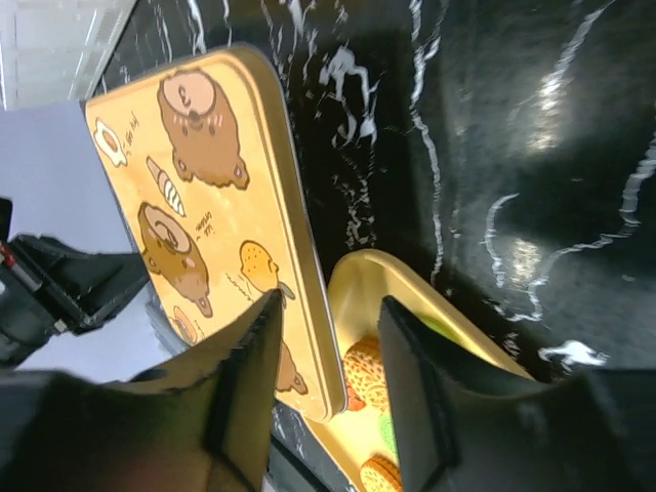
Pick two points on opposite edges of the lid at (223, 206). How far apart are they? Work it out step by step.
Physical size ≈ 18.6 cm
Endpoints: (167, 66), (308, 417)
Size in the image = √((308 - 167)² + (417 - 66)²) = 378 px
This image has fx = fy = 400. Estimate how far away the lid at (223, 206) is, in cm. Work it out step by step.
Depth = focal length · physical size / size in the image = 400 · 18.6 / 378 = 19.7 cm
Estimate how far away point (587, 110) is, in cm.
11.6
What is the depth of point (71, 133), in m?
0.597
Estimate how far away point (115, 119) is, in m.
0.228
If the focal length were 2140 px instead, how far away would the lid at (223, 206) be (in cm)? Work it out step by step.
Depth = focal length · physical size / size in the image = 2140 · 18.6 / 378 = 105.3 cm
